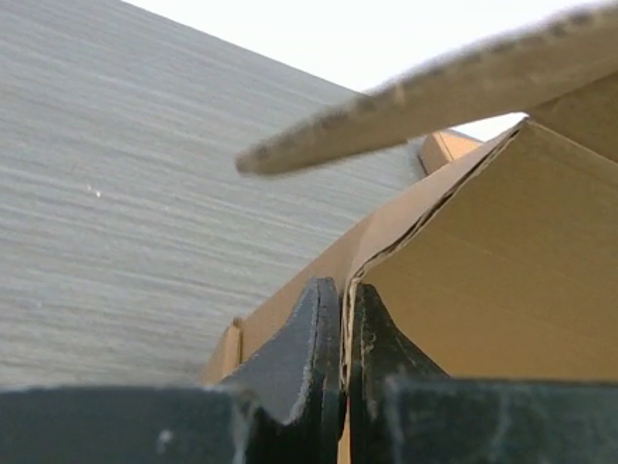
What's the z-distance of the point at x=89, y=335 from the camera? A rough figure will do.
about 28cm
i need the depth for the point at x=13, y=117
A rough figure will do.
about 35cm
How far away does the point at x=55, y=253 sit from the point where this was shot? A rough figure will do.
about 30cm
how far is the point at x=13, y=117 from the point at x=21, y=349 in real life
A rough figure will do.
about 16cm
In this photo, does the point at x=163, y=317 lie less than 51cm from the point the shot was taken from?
yes
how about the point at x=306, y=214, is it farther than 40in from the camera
no
